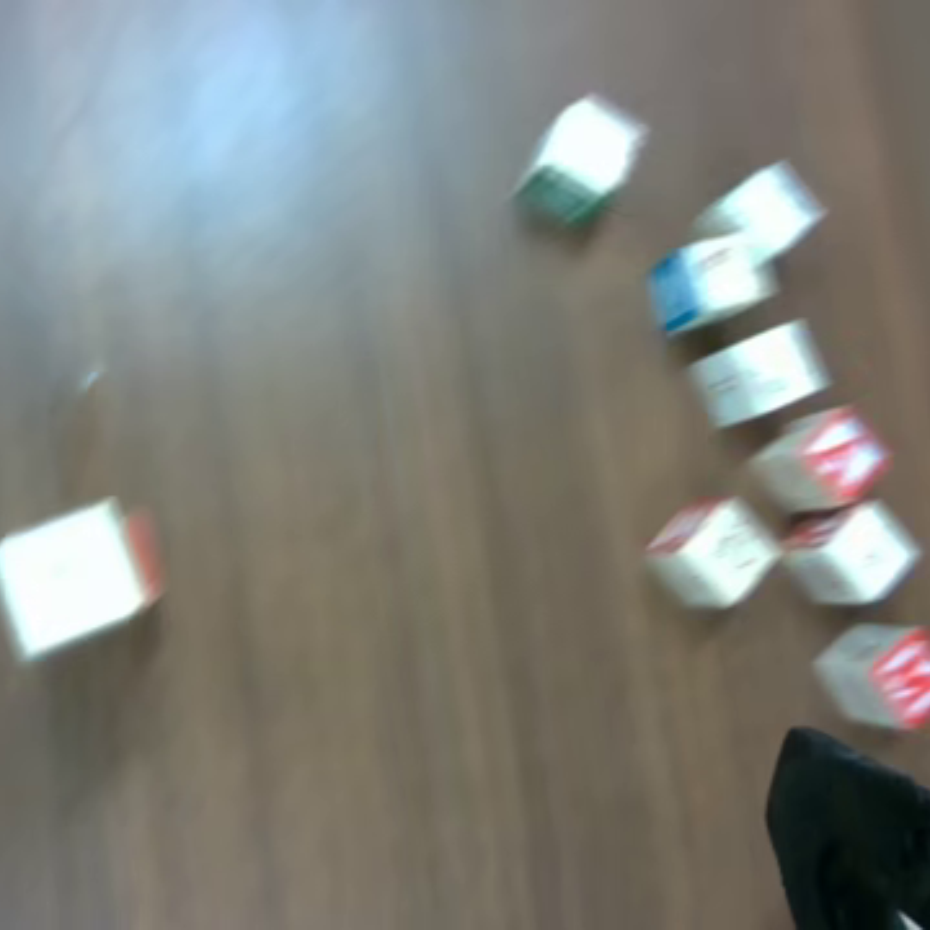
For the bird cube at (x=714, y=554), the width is 42 mm.
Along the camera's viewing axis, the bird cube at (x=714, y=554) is 321 mm out.
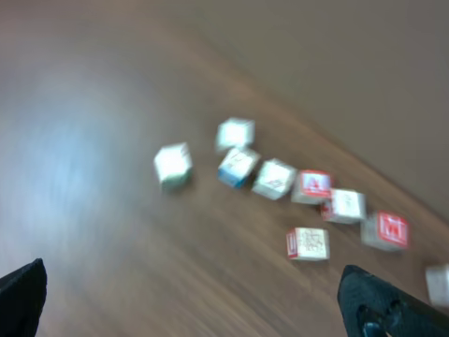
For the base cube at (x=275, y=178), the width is 36 mm.
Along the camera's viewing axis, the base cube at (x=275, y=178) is 337 mm out.
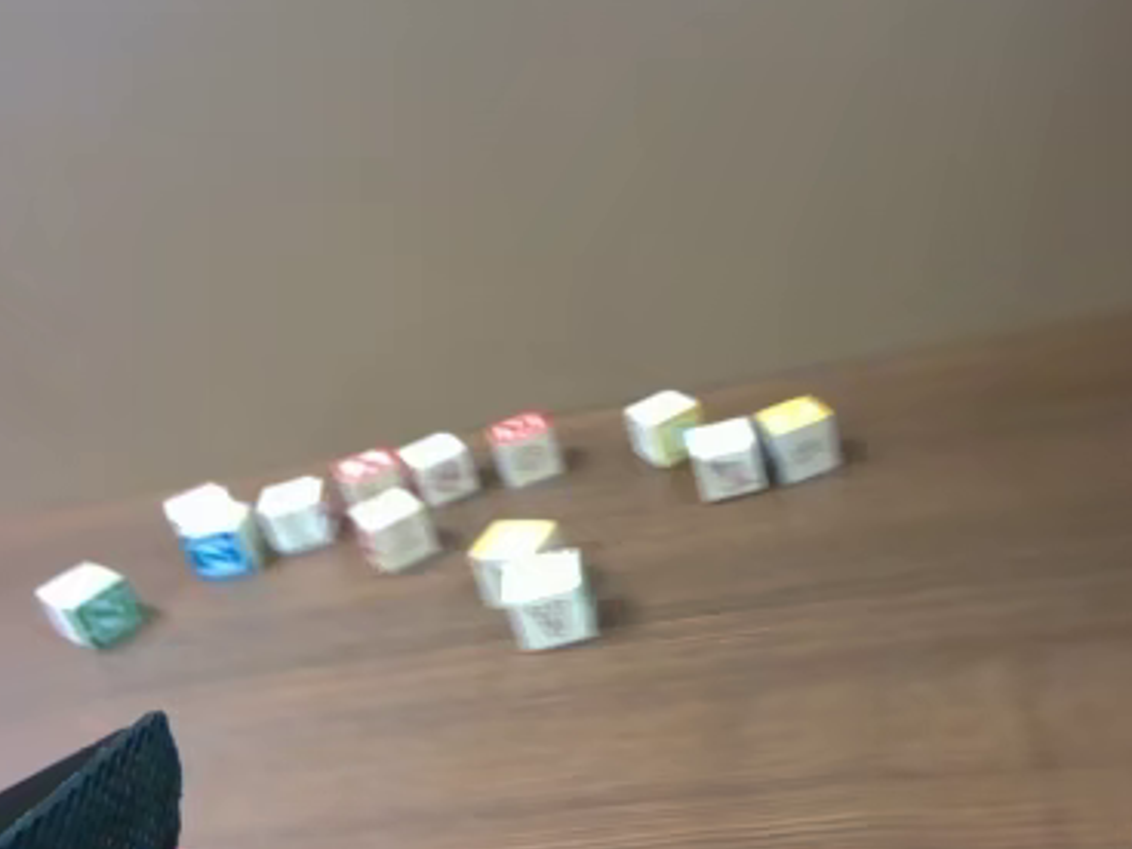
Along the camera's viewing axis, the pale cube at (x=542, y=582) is 427 mm out.
